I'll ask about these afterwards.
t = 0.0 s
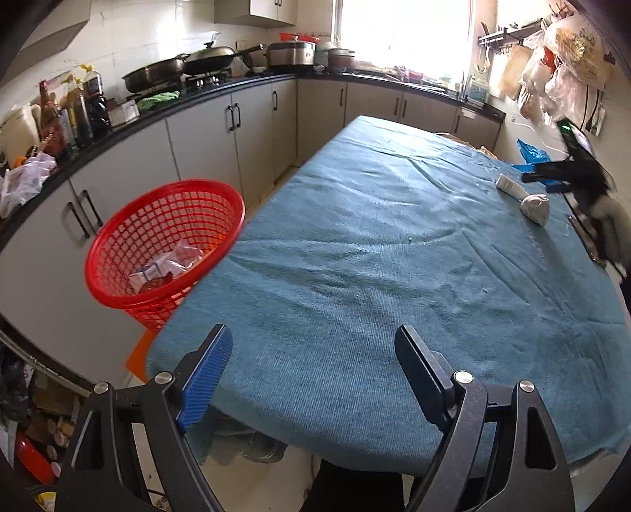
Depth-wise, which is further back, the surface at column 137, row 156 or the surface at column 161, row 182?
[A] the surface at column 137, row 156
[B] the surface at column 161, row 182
[B]
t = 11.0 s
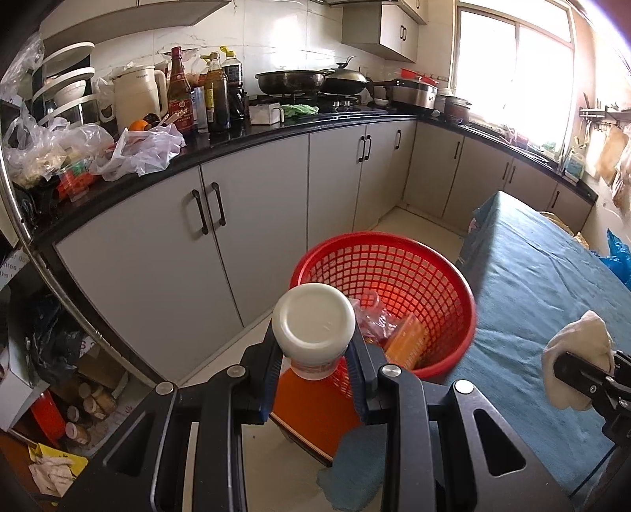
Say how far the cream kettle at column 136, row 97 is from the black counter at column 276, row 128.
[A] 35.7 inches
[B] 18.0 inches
[B]
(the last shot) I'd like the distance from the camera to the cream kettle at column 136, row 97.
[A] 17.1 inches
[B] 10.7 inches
[A]
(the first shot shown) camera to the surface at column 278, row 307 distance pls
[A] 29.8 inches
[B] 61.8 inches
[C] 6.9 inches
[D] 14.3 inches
[C]
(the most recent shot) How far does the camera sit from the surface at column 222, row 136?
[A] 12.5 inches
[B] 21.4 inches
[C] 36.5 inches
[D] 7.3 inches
[B]
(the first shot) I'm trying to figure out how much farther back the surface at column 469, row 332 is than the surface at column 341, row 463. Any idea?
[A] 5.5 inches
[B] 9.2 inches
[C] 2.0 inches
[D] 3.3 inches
[C]
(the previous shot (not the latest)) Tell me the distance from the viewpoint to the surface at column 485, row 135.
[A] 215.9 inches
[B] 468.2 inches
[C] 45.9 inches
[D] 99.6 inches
[C]
